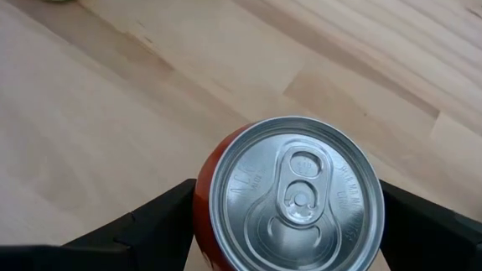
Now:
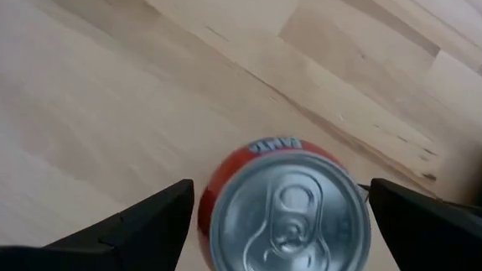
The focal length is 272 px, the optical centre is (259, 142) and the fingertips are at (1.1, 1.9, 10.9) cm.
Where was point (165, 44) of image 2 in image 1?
[174, 95]
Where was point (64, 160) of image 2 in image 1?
[54, 193]
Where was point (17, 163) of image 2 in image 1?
[5, 193]
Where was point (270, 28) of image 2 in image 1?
[275, 85]
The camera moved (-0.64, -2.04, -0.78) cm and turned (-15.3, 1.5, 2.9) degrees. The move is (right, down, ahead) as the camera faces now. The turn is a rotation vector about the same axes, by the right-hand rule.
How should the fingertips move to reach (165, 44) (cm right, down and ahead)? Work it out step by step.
Match in image 1: (174, 95)
Lens distortion: small
Corrected for the turn = (174, 95) rotated by (15.3, -1.5, -2.9) degrees = (154, 19)
Parallax in y = 19 − 44 = -25 px
Pixels from centre = 19 − 142 = -123 px
Depth = (focal length × move down − pixels from centre × move ahead) / parallax = (272 × (-2.04) − (-123) × (-0.78)) / (-25) = (-554.88 − 95.94) / (-25) = -650.82 / (-25) = 26.0 cm
Right of the camera = (x − centre x) × depth / focal length = (165 − 259) × 26.0 / 272 = -9.0 cm
Down from the camera = (y − centre y) × depth / focal length = (44 − 142) × 26.0 / 272 = -9.4 cm
Offset = (right, down, depth) − fingertips = (-9.0, -9.4, 26.0) − (1.1, 1.9, 10.9) = (-10.1, -11.3, 15.1) cm
If I closed now, would that point be between the fingertips? no
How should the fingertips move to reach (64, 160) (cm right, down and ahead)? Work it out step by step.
Match in image 1: (54, 193)
Lens distortion: small
Corrected for the turn = (54, 193) rotated by (15.3, -1.5, -2.9) degrees = (48, 131)
Parallax in y = 131 − 160 = -29 px
Pixels from centre = 131 − 142 = -11 px
Depth = (focal length × move down − pixels from centre × move ahead) / parallax = (272 × (-2.04) − (-11) × (-0.78)) / (-29) = (-554.88 − 8.58) / (-29) = -563.46 / (-29) = 19.4 cm
Right of the camera ≈ -14.1 cm
Down from the camera ≈ 1.3 cm
Offset = (right, down, depth) − fingertips = (-14.1, 1.3, 19.4) − (1.1, 1.9, 10.9) = (-15.2, -0.6, 8.5) cm
If I closed now, would that point be between the fingertips? no
